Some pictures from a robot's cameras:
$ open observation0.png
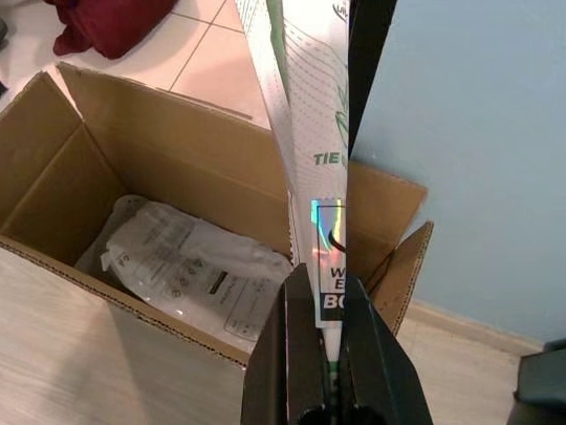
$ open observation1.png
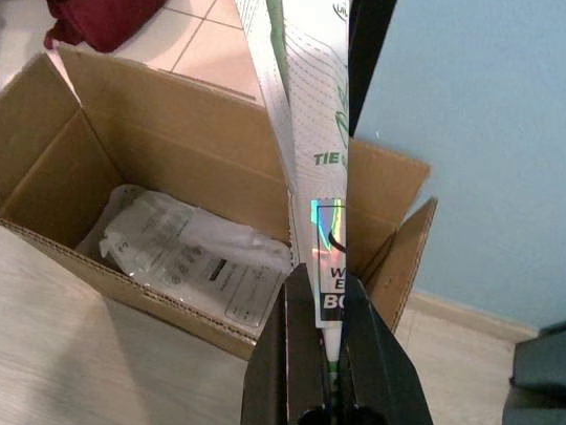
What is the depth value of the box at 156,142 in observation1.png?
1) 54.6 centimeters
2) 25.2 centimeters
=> 1
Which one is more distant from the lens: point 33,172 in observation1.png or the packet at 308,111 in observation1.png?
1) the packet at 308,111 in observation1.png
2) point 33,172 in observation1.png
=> 2
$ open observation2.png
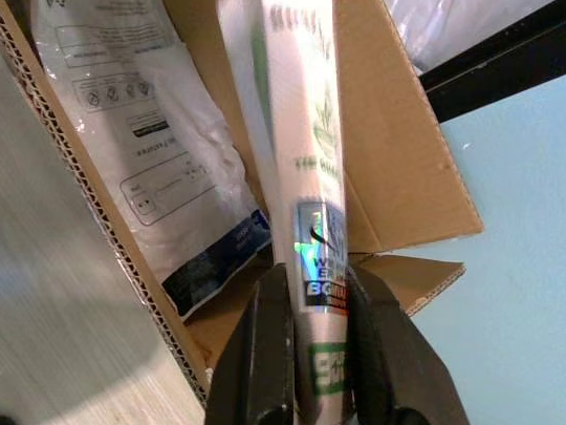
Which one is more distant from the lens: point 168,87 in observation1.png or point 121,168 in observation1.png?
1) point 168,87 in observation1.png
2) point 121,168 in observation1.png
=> 2
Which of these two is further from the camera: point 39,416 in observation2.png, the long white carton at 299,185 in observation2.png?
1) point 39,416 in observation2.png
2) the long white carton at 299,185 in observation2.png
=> 1
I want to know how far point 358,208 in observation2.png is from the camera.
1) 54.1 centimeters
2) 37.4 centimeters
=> 2
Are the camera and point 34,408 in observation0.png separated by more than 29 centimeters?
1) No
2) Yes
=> 2
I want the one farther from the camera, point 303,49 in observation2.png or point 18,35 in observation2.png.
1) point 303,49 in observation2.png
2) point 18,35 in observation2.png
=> 2
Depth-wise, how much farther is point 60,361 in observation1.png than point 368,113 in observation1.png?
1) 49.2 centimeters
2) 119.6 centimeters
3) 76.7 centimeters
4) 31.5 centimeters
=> 4
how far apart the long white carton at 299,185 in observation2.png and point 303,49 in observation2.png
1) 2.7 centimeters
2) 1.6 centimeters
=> 1
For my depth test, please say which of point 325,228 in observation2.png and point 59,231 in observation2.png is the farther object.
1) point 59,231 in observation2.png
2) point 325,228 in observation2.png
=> 1
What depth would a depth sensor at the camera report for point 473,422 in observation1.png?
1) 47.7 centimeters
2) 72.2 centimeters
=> 2
